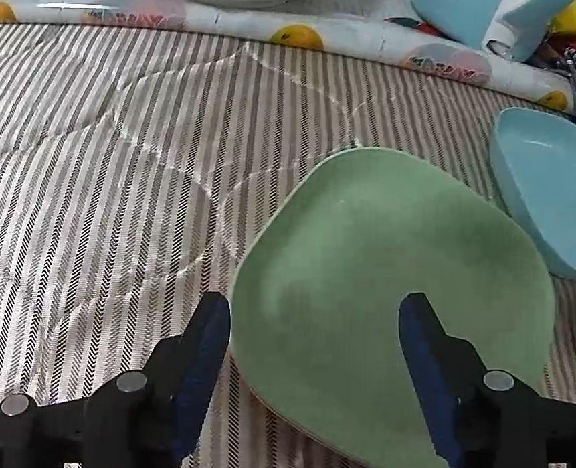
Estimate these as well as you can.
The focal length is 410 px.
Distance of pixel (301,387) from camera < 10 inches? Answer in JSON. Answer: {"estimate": true}
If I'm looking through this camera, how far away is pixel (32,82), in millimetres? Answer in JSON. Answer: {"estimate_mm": 224}
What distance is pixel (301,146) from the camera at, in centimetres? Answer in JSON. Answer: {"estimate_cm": 23.9}
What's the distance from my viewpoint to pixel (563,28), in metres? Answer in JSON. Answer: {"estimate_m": 0.337}
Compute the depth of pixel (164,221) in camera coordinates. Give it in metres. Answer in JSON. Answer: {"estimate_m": 0.200}
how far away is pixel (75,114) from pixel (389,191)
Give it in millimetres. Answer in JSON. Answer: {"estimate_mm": 189}
